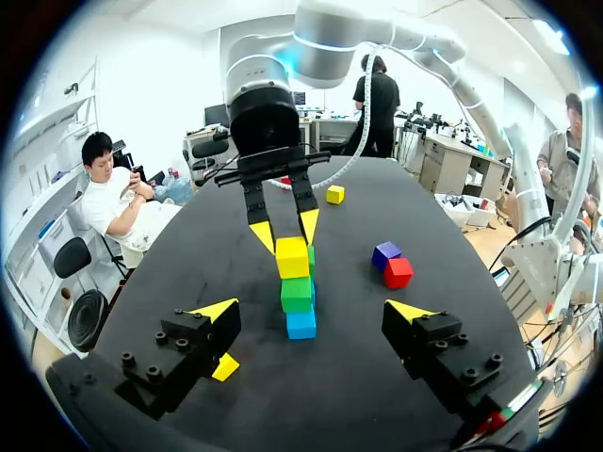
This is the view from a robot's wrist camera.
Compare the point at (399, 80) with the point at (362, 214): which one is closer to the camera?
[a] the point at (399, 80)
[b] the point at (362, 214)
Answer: [b] the point at (362, 214)
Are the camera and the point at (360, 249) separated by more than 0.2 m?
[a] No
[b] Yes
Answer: [b] Yes
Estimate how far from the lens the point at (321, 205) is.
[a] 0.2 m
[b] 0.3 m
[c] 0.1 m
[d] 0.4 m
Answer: [d] 0.4 m
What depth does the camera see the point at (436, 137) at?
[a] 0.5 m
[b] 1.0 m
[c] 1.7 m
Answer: [c] 1.7 m
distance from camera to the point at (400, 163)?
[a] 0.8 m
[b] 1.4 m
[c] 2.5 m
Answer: [c] 2.5 m
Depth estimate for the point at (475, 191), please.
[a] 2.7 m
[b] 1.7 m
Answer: [b] 1.7 m
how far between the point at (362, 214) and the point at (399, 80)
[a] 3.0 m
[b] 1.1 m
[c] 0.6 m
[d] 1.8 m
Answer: [a] 3.0 m
